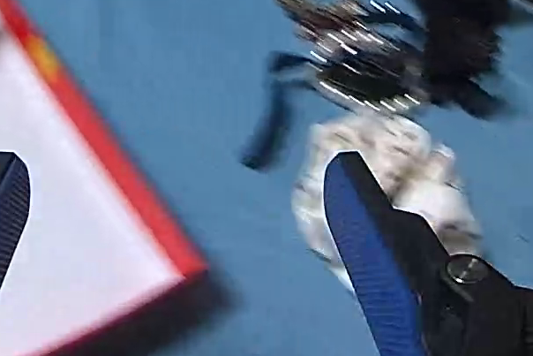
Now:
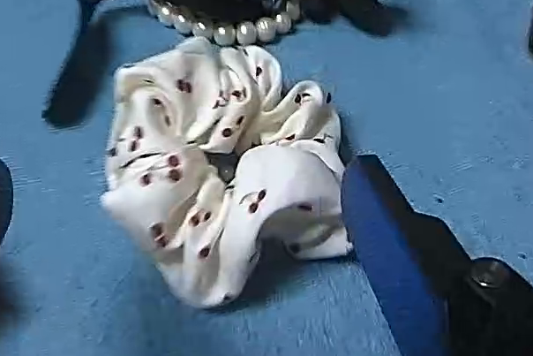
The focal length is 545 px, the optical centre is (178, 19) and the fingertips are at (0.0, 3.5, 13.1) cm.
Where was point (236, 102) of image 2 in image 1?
[402, 157]
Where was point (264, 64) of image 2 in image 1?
[416, 131]
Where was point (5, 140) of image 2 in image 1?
[211, 178]
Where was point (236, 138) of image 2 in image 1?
[398, 182]
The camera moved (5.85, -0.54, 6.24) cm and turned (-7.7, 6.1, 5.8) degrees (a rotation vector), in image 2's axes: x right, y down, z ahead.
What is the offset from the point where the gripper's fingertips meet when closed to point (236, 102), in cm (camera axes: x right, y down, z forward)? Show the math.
Match in image 1: (402, 157)
Lens distortion: too large to triangulate
Depth ~ 16.8 cm
Right of the camera = (x - centre x) * depth / focal length = (236 - 178) * 16.8 / 545 = 1.8 cm
Down from the camera = (y - centre y) * depth / focal length = (102 - 19) * 16.8 / 545 = 2.6 cm
From the fingertips = (right, down, depth) - fingertips = (1.8, 2.6, 16.8) - (0.0, 3.5, 13.1) = (1.8, -0.9, 3.7) cm
Between the fingers? no
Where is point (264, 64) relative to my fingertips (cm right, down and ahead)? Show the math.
Match in image 1: (416, 131)
Lens distortion: too large to triangulate
Depth ~ 18.0 cm
Right of the camera = (x - centre x) * depth / focal length = (264 - 178) * 18.0 / 545 = 2.8 cm
Down from the camera = (y - centre y) * depth / focal length = (64 - 19) * 18.0 / 545 = 1.5 cm
From the fingertips = (right, down, depth) - fingertips = (2.8, 1.5, 18.0) - (0.0, 3.5, 13.1) = (2.8, -2.0, 4.9) cm
Between the fingers? no
